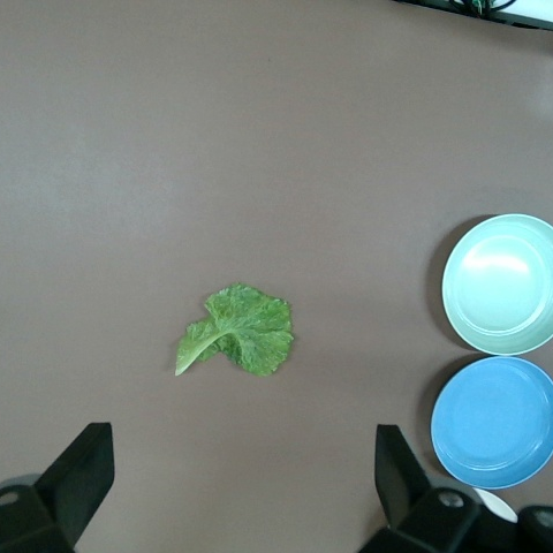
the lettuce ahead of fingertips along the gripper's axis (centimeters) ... 44.5
